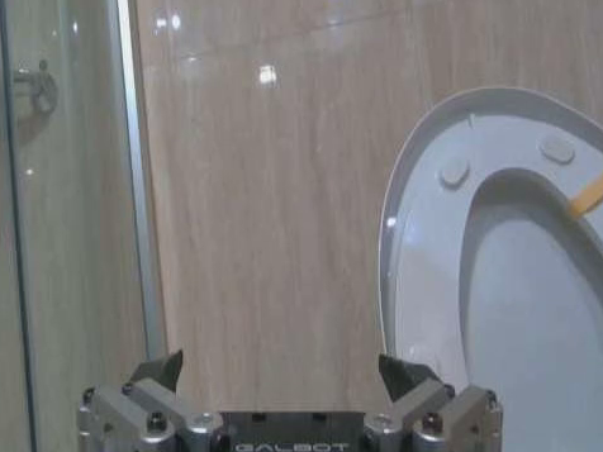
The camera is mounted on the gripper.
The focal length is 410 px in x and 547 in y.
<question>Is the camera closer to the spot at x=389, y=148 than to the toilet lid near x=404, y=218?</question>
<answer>No.</answer>
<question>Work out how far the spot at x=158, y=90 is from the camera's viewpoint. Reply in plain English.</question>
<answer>Roughly 86.8 cm.</answer>
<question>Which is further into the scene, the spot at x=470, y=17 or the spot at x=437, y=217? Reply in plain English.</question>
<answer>The farther one is the spot at x=470, y=17.</answer>
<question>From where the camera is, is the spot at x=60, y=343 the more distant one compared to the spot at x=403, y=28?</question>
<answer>No.</answer>
